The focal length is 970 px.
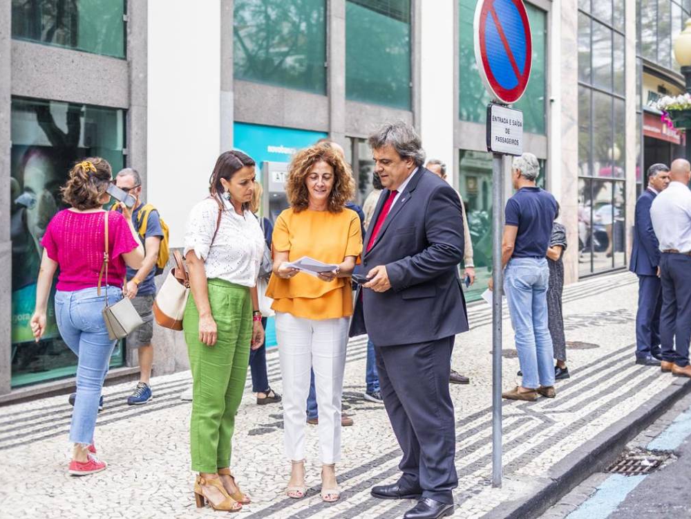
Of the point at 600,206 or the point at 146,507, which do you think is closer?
the point at 146,507

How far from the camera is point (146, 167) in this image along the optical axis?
8.52 metres

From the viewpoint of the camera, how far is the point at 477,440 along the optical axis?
615 centimetres

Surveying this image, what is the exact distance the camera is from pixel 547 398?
24.8 feet

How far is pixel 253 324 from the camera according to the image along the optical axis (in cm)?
519

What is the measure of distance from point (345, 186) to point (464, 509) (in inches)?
67.1

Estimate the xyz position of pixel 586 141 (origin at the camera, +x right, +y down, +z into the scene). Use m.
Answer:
(4.86, -2.38, 19.47)

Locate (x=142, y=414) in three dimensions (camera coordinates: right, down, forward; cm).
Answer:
(-146, 111, 703)

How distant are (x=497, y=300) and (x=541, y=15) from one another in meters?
13.3

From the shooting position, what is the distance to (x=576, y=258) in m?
18.7

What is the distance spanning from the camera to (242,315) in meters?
4.90

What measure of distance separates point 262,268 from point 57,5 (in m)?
3.85

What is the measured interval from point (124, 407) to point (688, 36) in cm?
792

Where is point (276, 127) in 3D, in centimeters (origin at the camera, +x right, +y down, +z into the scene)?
(-73, -139, 1032)

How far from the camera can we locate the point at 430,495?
461 cm

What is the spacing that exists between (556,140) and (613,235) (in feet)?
13.3

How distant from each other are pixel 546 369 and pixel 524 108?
9.89m

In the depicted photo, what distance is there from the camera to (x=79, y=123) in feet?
26.3

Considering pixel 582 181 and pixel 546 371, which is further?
pixel 582 181

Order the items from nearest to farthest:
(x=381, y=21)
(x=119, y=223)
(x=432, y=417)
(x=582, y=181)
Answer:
(x=432, y=417)
(x=119, y=223)
(x=381, y=21)
(x=582, y=181)

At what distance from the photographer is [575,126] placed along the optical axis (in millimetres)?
18806

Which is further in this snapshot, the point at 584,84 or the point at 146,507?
the point at 584,84

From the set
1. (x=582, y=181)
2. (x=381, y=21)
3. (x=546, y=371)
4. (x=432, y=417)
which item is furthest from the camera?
(x=582, y=181)
